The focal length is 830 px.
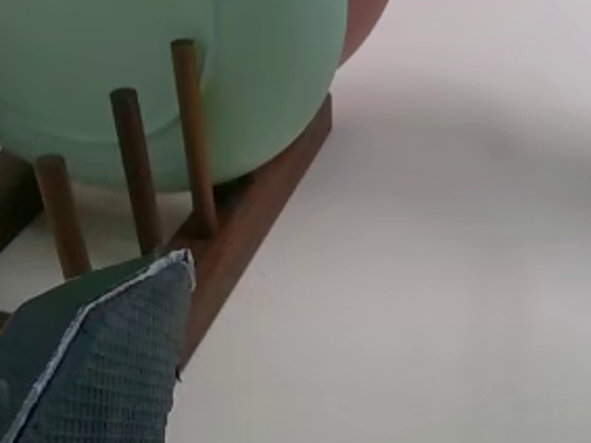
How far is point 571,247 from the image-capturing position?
1.071 ft

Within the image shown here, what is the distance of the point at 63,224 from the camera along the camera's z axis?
29.6cm

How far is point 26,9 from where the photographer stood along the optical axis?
293mm

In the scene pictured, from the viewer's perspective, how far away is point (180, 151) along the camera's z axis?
30.7 cm

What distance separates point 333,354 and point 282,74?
9.9 centimetres

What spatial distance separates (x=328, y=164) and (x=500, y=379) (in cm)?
14.9

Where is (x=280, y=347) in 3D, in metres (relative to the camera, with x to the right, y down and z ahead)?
(-0.004, 0.044, 0.293)

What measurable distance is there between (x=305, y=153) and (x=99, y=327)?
306mm

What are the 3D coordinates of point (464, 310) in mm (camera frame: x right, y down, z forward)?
(63, 33, 301)

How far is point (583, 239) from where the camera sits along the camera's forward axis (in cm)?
33.0

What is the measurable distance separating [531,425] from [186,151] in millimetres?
148

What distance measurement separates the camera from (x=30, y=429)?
0.067 meters

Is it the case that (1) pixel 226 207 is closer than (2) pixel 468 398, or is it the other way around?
(2) pixel 468 398

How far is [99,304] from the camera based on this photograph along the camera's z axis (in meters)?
0.081

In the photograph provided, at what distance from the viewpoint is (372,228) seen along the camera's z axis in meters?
0.346

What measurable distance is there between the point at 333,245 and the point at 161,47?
4.19 inches

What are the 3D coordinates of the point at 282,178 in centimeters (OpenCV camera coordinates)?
(-0.4, -1.8, 35.8)

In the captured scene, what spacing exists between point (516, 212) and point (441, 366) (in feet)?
0.319

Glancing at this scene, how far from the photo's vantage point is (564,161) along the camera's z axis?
1.235ft

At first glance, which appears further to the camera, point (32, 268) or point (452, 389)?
point (32, 268)
